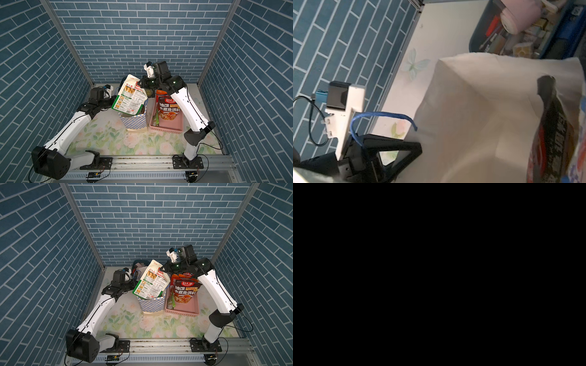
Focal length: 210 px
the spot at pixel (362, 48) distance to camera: 27.5 inches
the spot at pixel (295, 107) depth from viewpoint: 21.8 inches
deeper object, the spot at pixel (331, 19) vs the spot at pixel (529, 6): the spot at pixel (331, 19)
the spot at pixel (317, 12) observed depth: 21.9 inches
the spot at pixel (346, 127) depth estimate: 9.8 inches
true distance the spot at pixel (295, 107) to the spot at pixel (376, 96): 11.4 inches
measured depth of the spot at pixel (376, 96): 30.9 inches
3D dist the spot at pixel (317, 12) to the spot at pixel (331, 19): 1.7 inches
